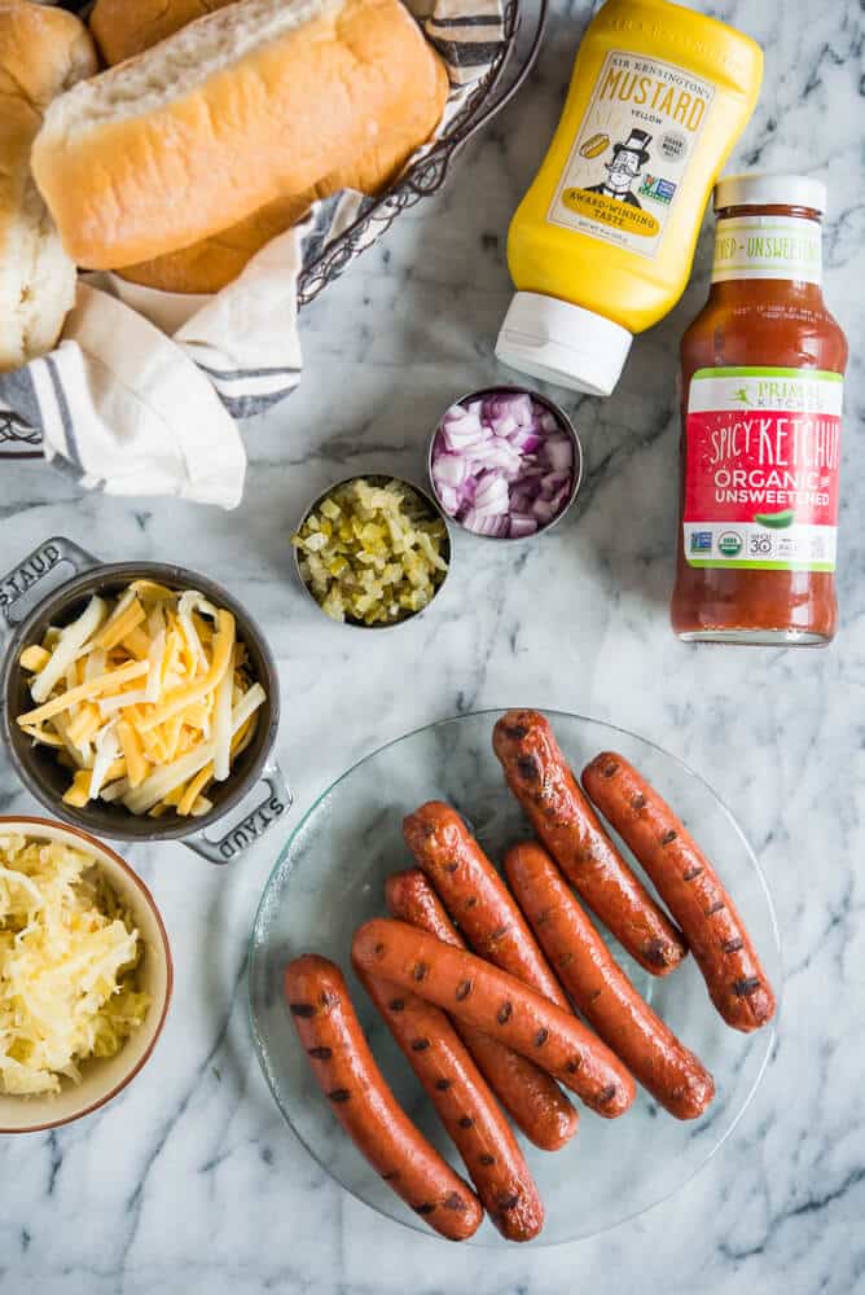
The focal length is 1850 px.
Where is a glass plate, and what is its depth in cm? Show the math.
Pixel: (354, 894)
Edge pixels: (307, 816), (715, 1146)
Size in the image = sqrt((715 - 307)^2 + (1146 - 816)^2) = 525 px
True size: about 21.8 cm
Distance from the camera = focal length * true size / size in the image = 1850 * 21.8 / 525 = 76.8 cm
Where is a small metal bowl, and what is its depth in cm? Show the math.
Pixel: (378, 482)
Edge pixels: (360, 628), (393, 473)
Size in the image = sqrt((393 - 360)^2 + (628 - 473)^2) = 158 px
True size: about 6.4 cm
Distance from the camera = focal length * true size / size in the image = 1850 * 6.4 / 158 = 74.9 cm
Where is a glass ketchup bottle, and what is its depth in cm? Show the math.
Pixel: (760, 426)
Edge pixels: (752, 640), (772, 178)
Size in the image = sqrt((772 - 752)^2 + (640 - 178)^2) = 462 px
True size: about 18.0 cm
Distance from the camera = focal length * true size / size in the image = 1850 * 18.0 / 462 = 72.1 cm
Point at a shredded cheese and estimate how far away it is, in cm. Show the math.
Pixel: (144, 699)
Edge pixels: (17, 718), (266, 699)
Size in the image = sqrt((266 - 17)^2 + (718 - 699)^2) = 250 px
True size: about 9.4 cm
Distance from the camera = focal length * true size / size in the image = 1850 * 9.4 / 250 = 69.6 cm
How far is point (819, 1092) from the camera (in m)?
0.806
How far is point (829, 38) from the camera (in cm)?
77.4
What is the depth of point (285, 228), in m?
0.665
